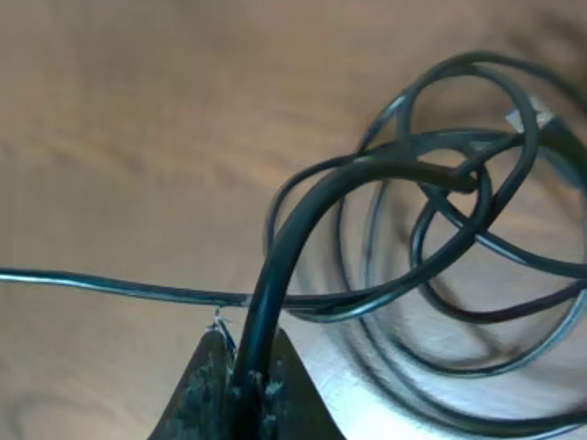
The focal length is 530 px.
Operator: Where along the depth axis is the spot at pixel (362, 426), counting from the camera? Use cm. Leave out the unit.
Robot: 29.8
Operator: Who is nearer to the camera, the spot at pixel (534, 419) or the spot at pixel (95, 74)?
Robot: spot at pixel (534, 419)
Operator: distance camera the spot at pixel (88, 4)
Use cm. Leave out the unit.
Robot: 42.0
